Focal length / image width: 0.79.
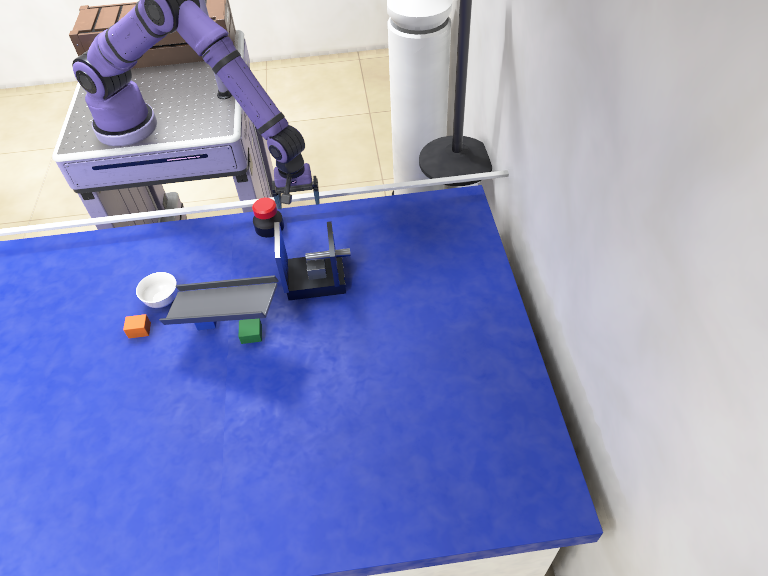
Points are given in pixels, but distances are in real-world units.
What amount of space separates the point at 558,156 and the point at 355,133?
215.9 centimetres

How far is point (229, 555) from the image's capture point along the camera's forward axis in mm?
1266

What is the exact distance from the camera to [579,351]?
58.00 inches

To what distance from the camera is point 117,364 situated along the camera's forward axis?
1.582m

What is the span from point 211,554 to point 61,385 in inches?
24.23

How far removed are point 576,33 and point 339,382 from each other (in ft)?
3.101

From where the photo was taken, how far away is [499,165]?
6.542 feet

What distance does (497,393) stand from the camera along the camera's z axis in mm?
1481

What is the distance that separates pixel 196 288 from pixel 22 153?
2.571 metres

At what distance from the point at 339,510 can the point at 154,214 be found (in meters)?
1.056

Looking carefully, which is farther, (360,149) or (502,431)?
(360,149)

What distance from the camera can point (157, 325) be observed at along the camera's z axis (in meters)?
1.657

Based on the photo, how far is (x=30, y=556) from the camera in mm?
1282

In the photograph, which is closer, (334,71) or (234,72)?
(234,72)

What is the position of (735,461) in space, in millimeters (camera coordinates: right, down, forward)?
(509, 251, 891)

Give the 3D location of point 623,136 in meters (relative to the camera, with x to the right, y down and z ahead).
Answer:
(0.433, -0.274, 1.112)

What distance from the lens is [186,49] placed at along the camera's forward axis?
2.145m

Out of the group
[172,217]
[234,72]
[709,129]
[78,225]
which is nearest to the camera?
[709,129]

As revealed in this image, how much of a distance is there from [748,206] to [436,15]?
166.3 centimetres

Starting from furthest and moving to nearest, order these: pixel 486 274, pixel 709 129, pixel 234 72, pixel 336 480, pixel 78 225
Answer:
pixel 78 225, pixel 486 274, pixel 234 72, pixel 336 480, pixel 709 129

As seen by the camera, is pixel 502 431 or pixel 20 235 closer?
pixel 502 431

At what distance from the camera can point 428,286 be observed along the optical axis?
1.705 meters

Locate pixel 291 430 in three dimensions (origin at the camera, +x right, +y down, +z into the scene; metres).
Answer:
(-0.217, 0.334, 1.442)
